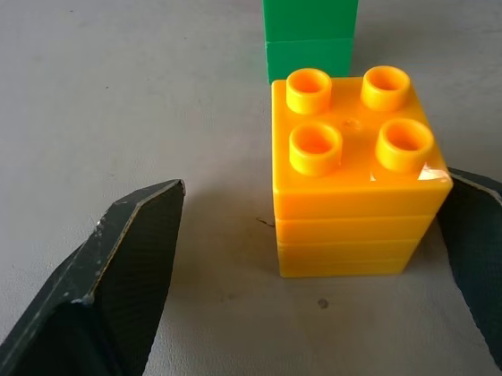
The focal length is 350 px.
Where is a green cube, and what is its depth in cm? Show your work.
Location: (310, 12)
Edge pixels: (263, 18), (356, 18)
Size in the image = 356 − 263 = 93 px
Actual size ≈ 2.9 cm
Distance from the camera = focal length × actual size / size in the image = 350 × 2.9 / 93 = 10.9 cm
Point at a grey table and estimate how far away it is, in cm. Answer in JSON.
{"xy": [122, 69], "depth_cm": 14.3}
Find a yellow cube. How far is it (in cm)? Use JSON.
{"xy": [353, 176], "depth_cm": 6.5}
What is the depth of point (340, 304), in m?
0.085
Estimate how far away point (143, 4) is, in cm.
17.7
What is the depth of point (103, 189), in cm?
10.6
